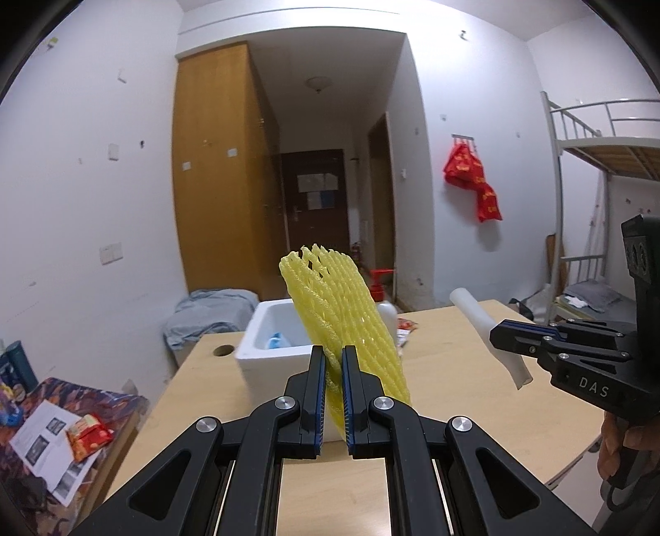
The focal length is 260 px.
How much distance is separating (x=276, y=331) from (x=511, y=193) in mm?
2171

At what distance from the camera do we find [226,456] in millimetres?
58

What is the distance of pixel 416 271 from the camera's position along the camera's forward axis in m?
2.088

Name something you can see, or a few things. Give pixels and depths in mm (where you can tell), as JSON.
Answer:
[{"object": "yellow foam net sleeve", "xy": [343, 326]}, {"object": "red packet", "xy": [88, 436]}, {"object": "white foam box", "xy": [268, 351], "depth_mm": 271}, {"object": "lotion pump bottle", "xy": [382, 306]}]

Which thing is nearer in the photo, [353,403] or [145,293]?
[353,403]

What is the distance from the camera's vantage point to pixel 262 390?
26.9cm

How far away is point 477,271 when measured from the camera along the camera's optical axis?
1796 mm

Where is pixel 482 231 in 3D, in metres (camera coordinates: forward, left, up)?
(1.728, -1.192, 0.302)

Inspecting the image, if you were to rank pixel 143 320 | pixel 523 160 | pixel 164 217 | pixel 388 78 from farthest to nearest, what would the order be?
pixel 388 78, pixel 523 160, pixel 164 217, pixel 143 320

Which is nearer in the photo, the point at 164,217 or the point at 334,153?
the point at 164,217

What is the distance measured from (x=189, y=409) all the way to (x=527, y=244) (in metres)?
2.532

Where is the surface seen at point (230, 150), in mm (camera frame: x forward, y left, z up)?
(1555, 691, 833)

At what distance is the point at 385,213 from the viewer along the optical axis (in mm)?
3074

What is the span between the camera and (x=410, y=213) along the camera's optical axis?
6.852 feet

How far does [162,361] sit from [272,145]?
282.8cm

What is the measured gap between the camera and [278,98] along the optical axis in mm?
2696

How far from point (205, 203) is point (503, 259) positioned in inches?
93.46

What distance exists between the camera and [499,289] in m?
1.854
